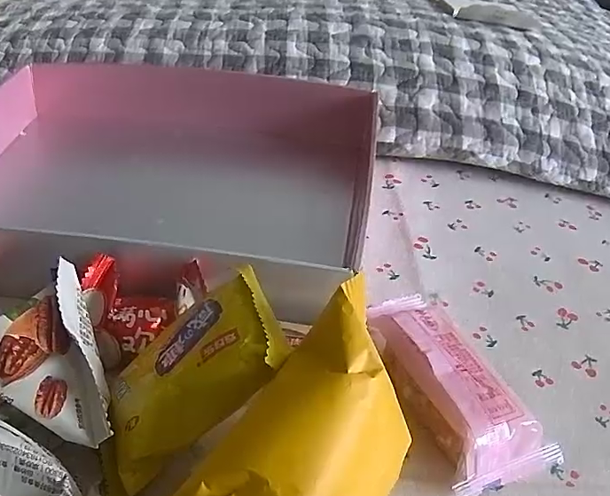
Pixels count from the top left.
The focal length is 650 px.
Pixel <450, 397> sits 0.244 metres from the camera.
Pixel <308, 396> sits 0.187 metres from the camera.
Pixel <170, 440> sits 0.215 metres from the camera.
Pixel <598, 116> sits 0.465 metres from the camera.
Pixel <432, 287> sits 0.345 metres from the camera.
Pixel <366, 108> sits 0.429 metres from the camera.
